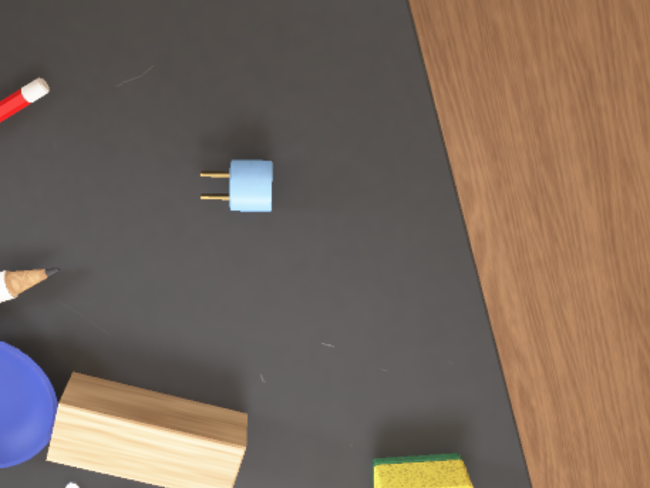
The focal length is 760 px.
Query: What's the spatial distance between the spot at pixel 36,22 and the spot at pixel 383,207 (cm)? Return JSON.
Result: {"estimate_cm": 21.0}
Query: Which is closer: the spot at pixel 461,34, the spot at pixel 383,207? Return JSON.
Result: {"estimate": "spot at pixel 383,207"}
Query: Estimate depth: the charger at pixel 245,185. I need it in cm. Return JSON.
Result: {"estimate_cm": 40.0}
Query: Depth of the block at pixel 148,437 from the viewer (cm)? Return JSON.
Result: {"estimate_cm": 43.7}
Query: Could you check which is nearer to the camera, the spot at pixel 612,207 or the spot at pixel 423,485? Return JSON.
Result: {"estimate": "spot at pixel 423,485"}
Query: Please report the distance between the lens and the spot at pixel 93,66. I need it in cm. Return JSON.
Result: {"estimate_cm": 39.5}
Query: which of the spot at pixel 36,22 and the spot at pixel 346,360 does the camera see from farther away
Return JSON.
Result: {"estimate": "spot at pixel 346,360"}
Query: How far is the charger at pixel 245,185 from the spot at pixel 93,66 (cm)? Return JSON.
Result: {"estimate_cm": 10.2}
